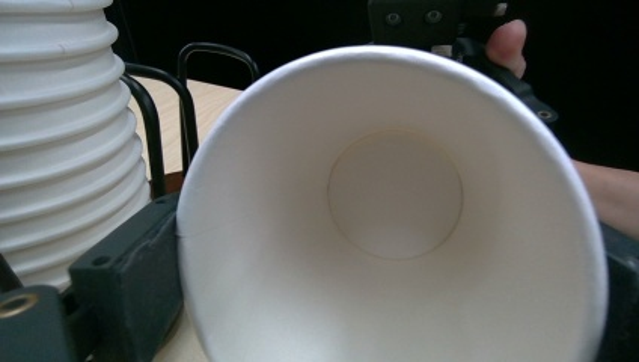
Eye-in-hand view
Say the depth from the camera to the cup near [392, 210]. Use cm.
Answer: approx. 11.0 cm
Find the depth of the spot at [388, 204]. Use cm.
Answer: approx. 11.0 cm
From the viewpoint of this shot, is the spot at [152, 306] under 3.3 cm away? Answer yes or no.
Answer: no
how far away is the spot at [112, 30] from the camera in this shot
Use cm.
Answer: approx. 12.3 cm
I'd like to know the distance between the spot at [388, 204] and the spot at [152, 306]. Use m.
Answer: approx. 0.074 m
